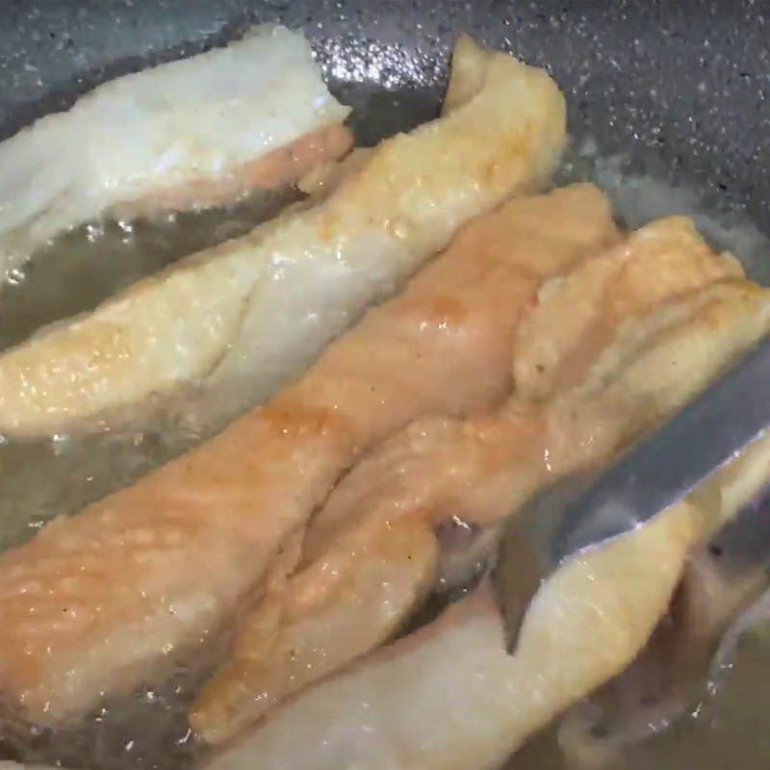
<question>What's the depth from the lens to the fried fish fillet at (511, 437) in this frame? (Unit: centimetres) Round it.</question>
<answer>About 33cm.</answer>
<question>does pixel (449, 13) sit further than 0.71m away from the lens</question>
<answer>No.</answer>
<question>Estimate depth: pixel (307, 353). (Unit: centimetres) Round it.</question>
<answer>About 36cm.</answer>
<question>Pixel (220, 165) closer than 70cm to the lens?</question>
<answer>Yes.</answer>
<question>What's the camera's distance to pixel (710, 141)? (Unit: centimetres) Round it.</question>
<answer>About 41cm.</answer>
